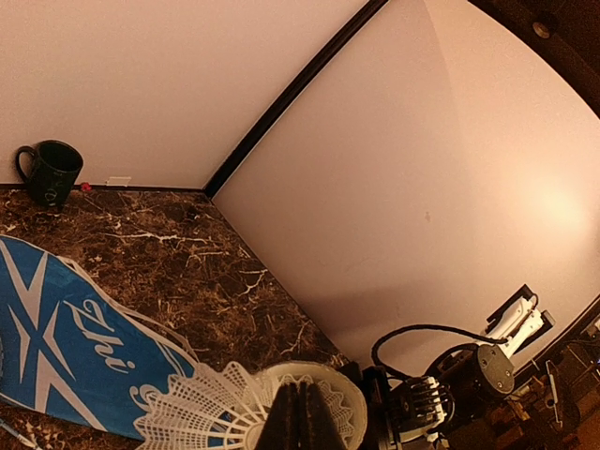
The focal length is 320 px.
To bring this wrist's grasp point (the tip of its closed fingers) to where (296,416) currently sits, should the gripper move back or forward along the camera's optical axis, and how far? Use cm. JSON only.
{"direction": "back", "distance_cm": 1.7}

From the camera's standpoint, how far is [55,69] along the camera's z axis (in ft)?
1.174

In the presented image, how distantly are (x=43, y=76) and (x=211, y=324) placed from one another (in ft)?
1.668

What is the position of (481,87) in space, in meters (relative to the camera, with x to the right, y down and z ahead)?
(0.485, -0.355, 0.674)

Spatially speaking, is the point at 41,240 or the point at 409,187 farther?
the point at 409,187

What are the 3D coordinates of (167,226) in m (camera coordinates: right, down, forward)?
(-0.275, 0.000, 0.675)

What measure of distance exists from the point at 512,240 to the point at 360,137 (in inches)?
18.79

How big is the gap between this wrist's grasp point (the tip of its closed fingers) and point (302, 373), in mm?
65

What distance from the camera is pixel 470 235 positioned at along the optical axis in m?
0.717

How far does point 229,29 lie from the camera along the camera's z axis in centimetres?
55.7

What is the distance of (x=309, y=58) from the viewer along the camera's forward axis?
82.5 cm

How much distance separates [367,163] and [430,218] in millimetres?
215

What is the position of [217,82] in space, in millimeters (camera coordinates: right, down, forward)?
(-167, -322, 657)

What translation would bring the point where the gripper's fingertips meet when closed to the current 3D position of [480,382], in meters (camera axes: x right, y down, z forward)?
(0.163, 0.083, 0.134)

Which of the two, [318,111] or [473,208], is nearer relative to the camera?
[473,208]

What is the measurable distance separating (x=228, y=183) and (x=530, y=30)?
240.1 cm

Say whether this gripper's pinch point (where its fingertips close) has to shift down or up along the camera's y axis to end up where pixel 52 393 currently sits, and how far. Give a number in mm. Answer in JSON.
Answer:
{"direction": "down", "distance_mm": 130}

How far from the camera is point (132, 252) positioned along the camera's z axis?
21.22 inches

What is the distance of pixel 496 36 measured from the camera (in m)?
0.635

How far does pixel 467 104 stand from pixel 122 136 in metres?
0.807

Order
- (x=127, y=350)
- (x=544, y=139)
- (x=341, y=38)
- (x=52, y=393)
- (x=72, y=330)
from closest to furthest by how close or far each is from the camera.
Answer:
(x=52, y=393)
(x=72, y=330)
(x=127, y=350)
(x=544, y=139)
(x=341, y=38)

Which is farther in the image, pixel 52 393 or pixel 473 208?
pixel 473 208

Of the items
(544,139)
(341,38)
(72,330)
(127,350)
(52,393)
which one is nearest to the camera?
(52,393)

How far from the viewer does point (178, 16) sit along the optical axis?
0.453 meters

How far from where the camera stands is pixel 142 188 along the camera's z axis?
729 mm

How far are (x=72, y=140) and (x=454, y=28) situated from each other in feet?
3.089

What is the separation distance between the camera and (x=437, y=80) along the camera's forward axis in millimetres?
719
